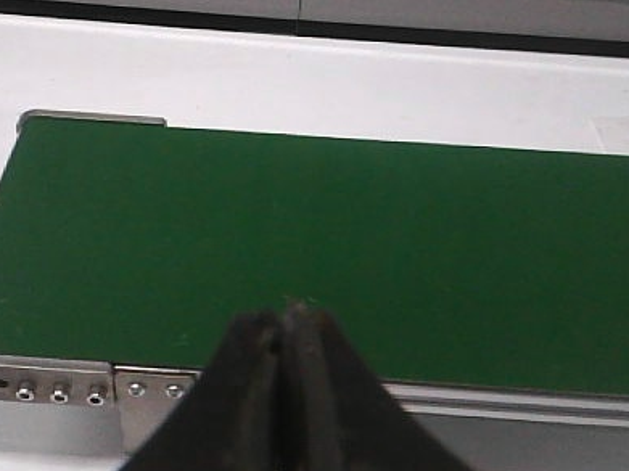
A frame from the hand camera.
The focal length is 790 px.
Given the surface at (x=290, y=49) and the surface at (x=226, y=291), the farther one from the lens is the surface at (x=290, y=49).
The surface at (x=402, y=58) has a depth from the camera of 59.8 centimetres.
In terms of distance to the camera, between the surface at (x=143, y=169) and the surface at (x=153, y=352) the larger belongs to the surface at (x=143, y=169).
The range from the camera to the surface at (x=142, y=151) is 40.7 centimetres.
Taking depth into account, the surface at (x=290, y=49) and the surface at (x=4, y=386) are 35.6 centimetres apart.
